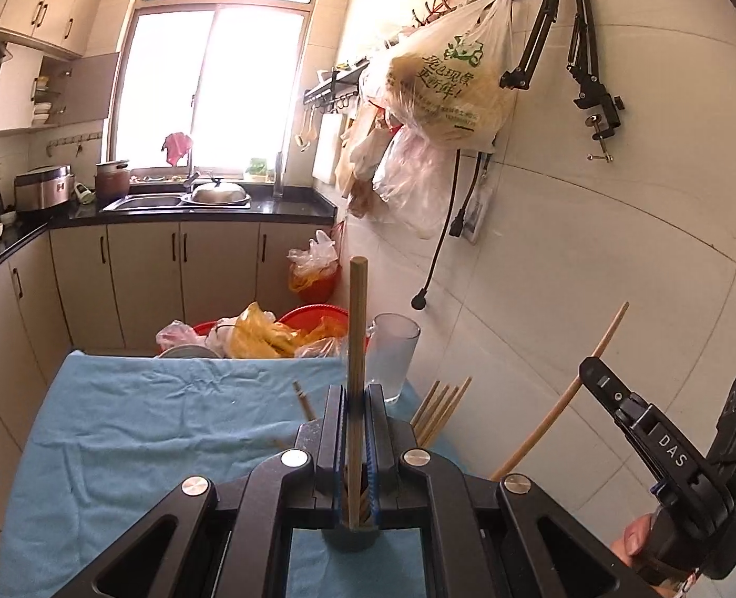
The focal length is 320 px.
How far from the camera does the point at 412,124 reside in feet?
1.773

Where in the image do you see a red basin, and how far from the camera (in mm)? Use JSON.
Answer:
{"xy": [316, 315], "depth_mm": 1028}

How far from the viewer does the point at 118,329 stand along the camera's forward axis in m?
1.276

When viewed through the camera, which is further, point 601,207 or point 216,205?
point 216,205

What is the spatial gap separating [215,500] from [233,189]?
1612 mm

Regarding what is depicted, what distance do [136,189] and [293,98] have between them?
1053 millimetres

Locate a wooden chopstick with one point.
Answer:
[358,328]

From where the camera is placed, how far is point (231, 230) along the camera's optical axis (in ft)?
4.323

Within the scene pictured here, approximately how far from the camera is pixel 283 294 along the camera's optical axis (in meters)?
1.543

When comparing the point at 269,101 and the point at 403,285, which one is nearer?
the point at 403,285

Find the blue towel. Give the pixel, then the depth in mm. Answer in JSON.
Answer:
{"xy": [147, 433], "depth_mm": 368}

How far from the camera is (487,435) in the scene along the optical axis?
567mm

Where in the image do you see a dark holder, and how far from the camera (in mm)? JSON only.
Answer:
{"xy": [350, 538], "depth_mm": 282}

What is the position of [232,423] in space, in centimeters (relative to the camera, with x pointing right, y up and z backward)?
(-20.9, -19.2, -44.1)

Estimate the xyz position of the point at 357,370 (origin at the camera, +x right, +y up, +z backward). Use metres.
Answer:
(-0.004, -0.027, -0.119)

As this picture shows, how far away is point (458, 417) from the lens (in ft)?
2.145

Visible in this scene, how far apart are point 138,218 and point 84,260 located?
0.362 meters

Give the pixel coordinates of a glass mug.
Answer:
[391, 355]

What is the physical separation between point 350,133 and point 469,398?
984mm

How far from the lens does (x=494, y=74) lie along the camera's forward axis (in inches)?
16.55

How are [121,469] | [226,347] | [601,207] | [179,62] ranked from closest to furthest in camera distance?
[121,469]
[601,207]
[226,347]
[179,62]

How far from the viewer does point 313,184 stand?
71.88 inches
